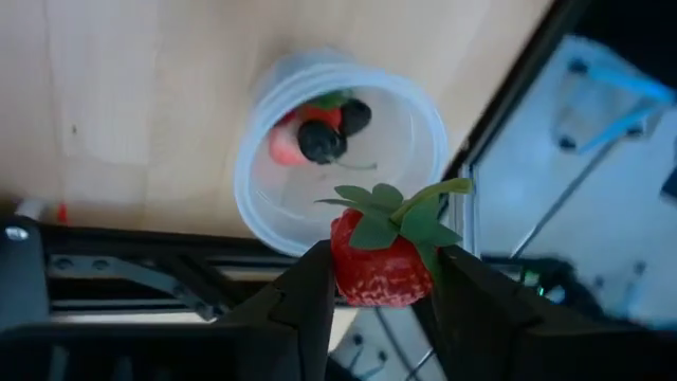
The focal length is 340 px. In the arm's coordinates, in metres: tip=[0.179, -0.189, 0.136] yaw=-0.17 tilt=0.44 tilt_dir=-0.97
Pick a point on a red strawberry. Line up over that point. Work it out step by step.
Red strawberry: pixel (378, 269)
Where the gripper would land: (373, 253)
Offset right in the picture: about -0.006 m
Offset up in the picture: about 0.012 m (as if seen from straight overhead; perspective puts the point's pixel below the landing spot)
Picture right, in the arm's axes = (cos(yaw), sin(yaw)) = (cos(-0.17), sin(-0.17)) = (0.986, -0.169)
Picture up, in the arm's axes = (-sin(yaw), cos(yaw)) = (0.169, 0.986)
Move = offset right * picture right + offset up * picture up = -0.006 * (0.986, -0.169) + 0.012 * (0.169, 0.986) = (-0.004, 0.013) m
Target = tip + move = (0.179, -0.189) + (-0.004, 0.013) = (0.175, -0.176) m
Distance to move = sqrt((-0.004)^2 + 0.013^2) = 0.014 m
Lined up already (within 0.02 m)? 0.014 < 0.02, so yes
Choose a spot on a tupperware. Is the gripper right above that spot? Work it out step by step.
Tupperware: pixel (394, 148)
Where the gripper would land: (373, 253)
Offset right in the picture: about 0.082 m
Offset up in the picture: about -0.060 m (as if seen from straight overhead; perspective puts the point's pixel above the landing spot)
Picture right, in the arm's axes = (cos(yaw), sin(yaw)) = (cos(-0.17), sin(-0.17)) = (0.986, -0.169)
Picture up, in the arm's axes = (-sin(yaw), cos(yaw)) = (0.169, 0.986)
Move = offset right * picture right + offset up * picture up = 0.082 * (0.986, -0.169) + (-0.060) * (0.169, 0.986) = (0.071, -0.073) m
Target = tip + move = (0.179, -0.189) + (0.071, -0.073) = (0.250, -0.262) m
Distance to move = sqrt(0.071^2 + (-0.073)^2) = 0.102 m
Lined up (within 0.02 m)? 0.102 >= 0.02, so no
